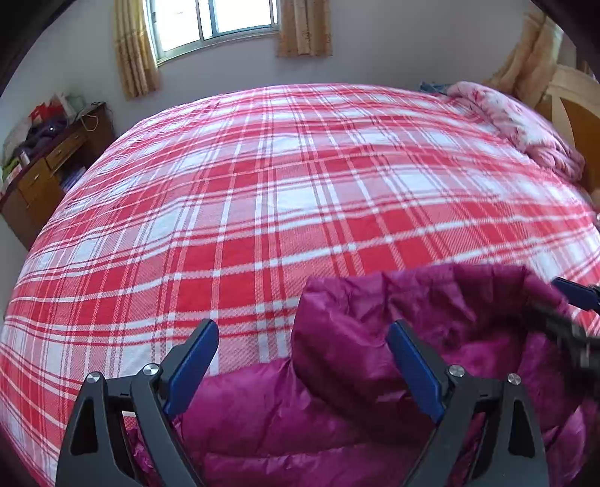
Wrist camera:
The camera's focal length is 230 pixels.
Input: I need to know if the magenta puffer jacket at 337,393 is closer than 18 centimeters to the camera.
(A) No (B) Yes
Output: B
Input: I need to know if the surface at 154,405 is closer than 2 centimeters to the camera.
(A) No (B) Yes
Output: A
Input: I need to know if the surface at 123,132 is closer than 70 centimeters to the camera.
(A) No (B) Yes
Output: A
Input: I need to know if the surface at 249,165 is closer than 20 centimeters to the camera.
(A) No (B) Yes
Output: A
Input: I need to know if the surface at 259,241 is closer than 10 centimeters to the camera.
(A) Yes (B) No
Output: B
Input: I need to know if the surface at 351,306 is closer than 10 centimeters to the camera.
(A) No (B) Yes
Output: A
